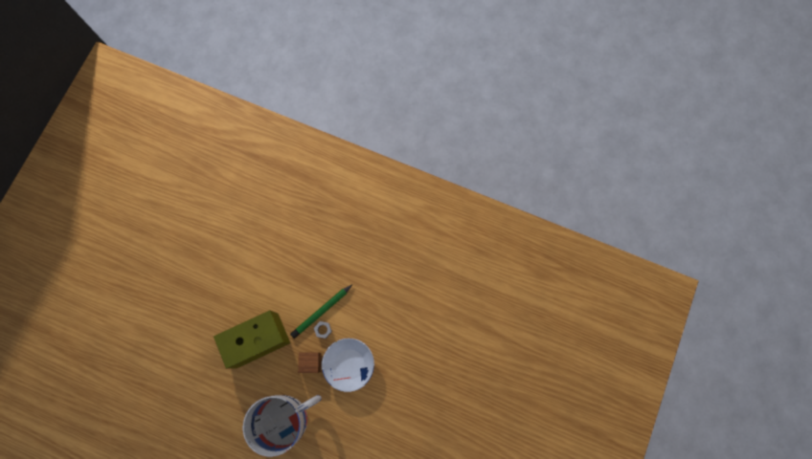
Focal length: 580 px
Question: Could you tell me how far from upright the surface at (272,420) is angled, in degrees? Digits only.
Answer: 90

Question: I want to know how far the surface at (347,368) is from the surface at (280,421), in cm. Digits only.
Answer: 14

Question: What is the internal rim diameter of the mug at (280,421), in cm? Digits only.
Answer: 8

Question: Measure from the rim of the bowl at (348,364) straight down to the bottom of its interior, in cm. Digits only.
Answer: 2

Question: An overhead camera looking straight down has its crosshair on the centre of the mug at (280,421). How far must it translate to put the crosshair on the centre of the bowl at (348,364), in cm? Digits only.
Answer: 14

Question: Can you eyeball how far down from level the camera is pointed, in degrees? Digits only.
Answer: 77

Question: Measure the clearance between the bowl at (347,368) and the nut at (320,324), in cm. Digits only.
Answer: 2

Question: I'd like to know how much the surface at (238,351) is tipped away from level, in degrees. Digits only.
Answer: 0

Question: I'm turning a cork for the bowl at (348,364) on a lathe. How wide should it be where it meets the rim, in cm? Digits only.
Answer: 8

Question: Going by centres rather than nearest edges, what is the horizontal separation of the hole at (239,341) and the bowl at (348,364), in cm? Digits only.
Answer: 17

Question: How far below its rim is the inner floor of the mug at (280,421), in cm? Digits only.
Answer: 9

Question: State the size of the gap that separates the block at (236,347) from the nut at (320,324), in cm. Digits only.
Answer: 5

